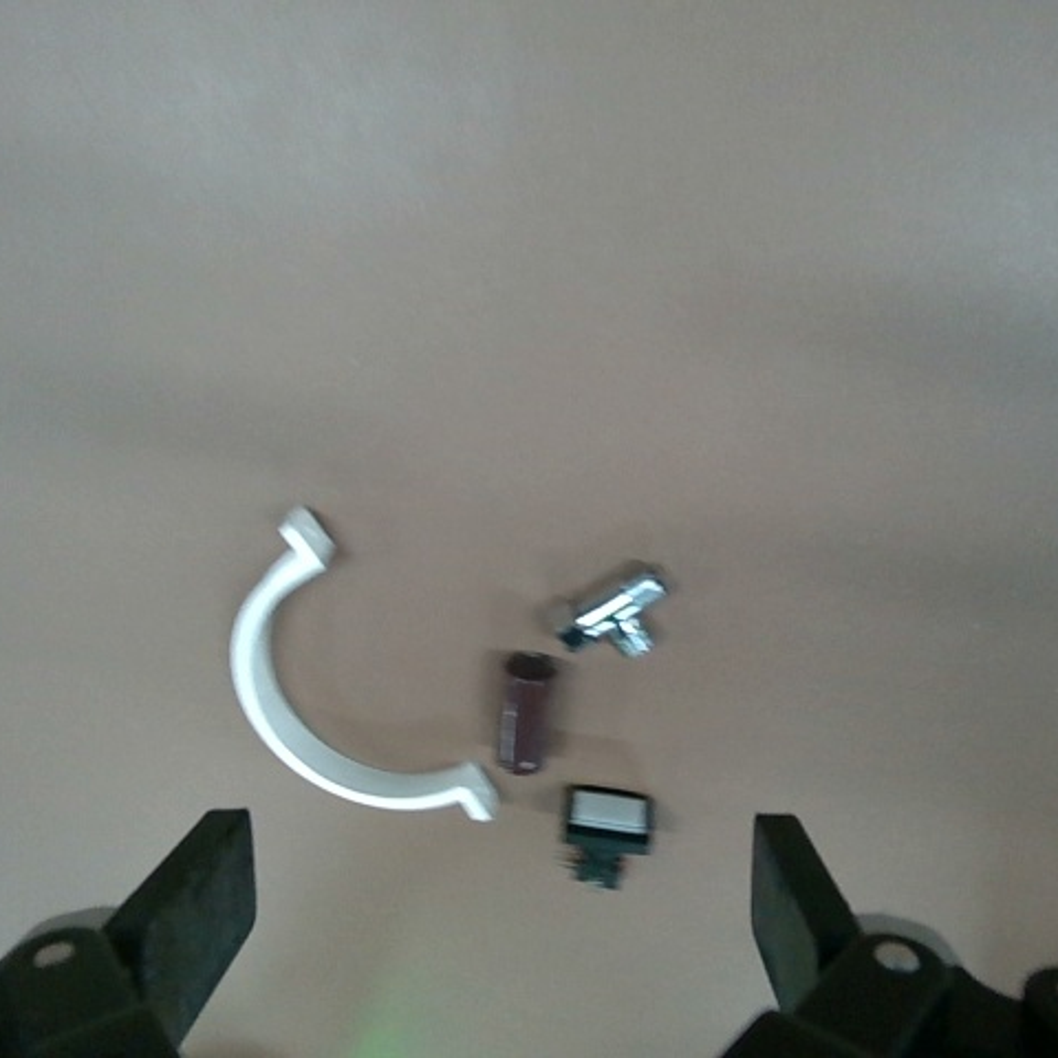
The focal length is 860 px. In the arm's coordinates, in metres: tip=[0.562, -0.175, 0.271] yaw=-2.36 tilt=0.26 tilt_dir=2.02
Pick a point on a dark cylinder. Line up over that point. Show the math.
Dark cylinder: at (532, 673)
Where the gripper would land: (582, 478)
Error right in the picture ≈ -0.026 m
Error up in the picture ≈ -0.103 m
Picture right, in the arm's axes = (cos(yaw), sin(yaw)) = (cos(-2.36), sin(-2.36)) = (-0.710, -0.704)
Picture up, in the arm's axes = (-sin(yaw), cos(yaw)) = (0.704, -0.710)
Move = error right × picture right + error up × picture up = -0.026 × (-0.710, -0.704) + (-0.103) × (0.704, -0.710) = (-0.054, 0.091) m
Goal = tip + move = (0.562, -0.175) + (-0.054, 0.091) = (0.508, -0.084) m
Distance to move = √((-0.054)² + 0.091²) = 0.106 m
Lined up before the move (within 0.02 m)? 0.106 ≥ 0.02, so no
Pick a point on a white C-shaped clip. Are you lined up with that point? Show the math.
White C-shaped clip: at (400, 792)
Where the gripper would land: (582, 478)
Error right in the picture ≈ -0.104 m
Error up in the picture ≈ -0.183 m
Picture right, in the arm's axes = (cos(yaw), sin(yaw)) = (cos(-2.36), sin(-2.36)) = (-0.710, -0.704)
Picture up, in the arm's axes = (-sin(yaw), cos(yaw)) = (0.704, -0.710)
Move = error right × picture right + error up × picture up = -0.104 × (-0.710, -0.704) + (-0.183) × (0.704, -0.710) = (-0.055, 0.203) m
Goal = tip + move = (0.562, -0.175) + (-0.055, 0.203) = (0.507, 0.028) m
Distance to move = √((-0.055)² + 0.203²) = 0.210 m
Lined up (within 0.02 m)? 0.210 ≥ 0.02, so no
